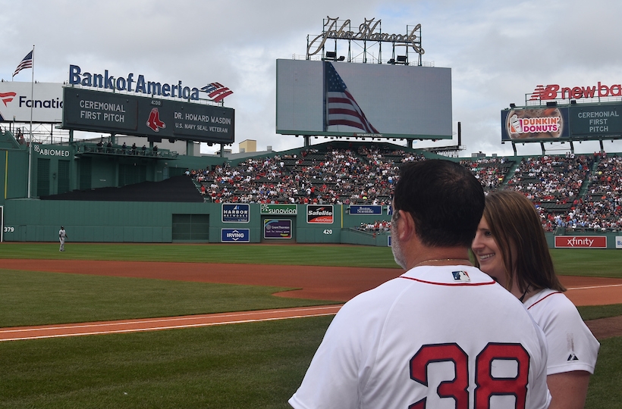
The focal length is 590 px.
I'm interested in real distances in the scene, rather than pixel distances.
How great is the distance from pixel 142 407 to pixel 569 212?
49.1 m

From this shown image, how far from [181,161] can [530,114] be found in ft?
119

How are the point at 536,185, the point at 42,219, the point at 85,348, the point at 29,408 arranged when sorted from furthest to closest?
1. the point at 536,185
2. the point at 42,219
3. the point at 85,348
4. the point at 29,408

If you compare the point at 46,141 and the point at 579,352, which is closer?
the point at 579,352

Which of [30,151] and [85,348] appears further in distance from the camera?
[30,151]

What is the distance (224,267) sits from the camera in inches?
1035

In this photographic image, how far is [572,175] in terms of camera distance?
182ft

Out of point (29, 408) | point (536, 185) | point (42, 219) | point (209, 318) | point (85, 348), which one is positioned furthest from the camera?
point (536, 185)

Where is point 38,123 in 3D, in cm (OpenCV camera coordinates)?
(-2933, -877, 6303)

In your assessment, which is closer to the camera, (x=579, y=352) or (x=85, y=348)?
(x=579, y=352)

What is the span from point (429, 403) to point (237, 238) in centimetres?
4981

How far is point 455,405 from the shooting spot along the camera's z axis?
80.5 inches

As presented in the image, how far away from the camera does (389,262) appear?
29609 millimetres

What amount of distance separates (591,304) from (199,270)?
50.7 feet

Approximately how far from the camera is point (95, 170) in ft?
176

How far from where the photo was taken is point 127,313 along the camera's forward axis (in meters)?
12.4

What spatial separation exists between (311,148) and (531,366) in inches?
2428

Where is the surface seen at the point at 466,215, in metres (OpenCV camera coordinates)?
(0.60, 0.04, 2.27)

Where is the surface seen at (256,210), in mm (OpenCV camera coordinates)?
(-4821, 499, 51375)

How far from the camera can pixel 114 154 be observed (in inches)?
2063

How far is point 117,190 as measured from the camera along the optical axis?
174 ft

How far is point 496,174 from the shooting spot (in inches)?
2306

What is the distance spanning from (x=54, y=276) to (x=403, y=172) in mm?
20905
